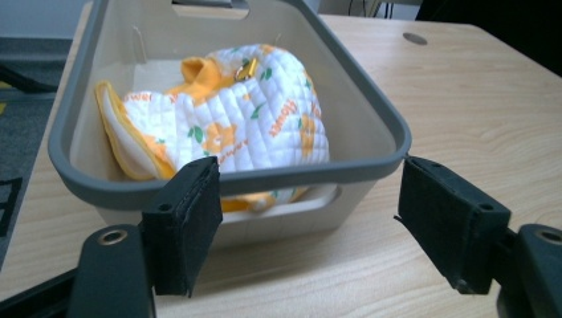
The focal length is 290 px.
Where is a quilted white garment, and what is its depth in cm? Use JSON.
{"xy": [240, 115], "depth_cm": 20.7}
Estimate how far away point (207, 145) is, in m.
0.204
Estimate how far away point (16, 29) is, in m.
1.172
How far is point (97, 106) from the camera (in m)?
0.178
